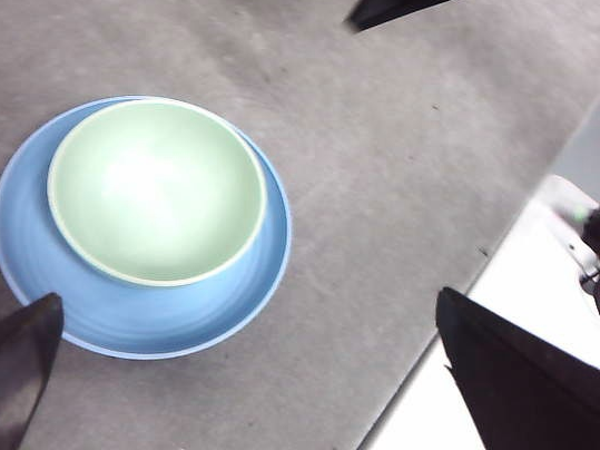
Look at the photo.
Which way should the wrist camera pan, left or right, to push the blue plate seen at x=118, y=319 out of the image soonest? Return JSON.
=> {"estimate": "right"}
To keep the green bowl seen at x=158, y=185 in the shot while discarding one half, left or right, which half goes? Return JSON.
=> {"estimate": "right"}
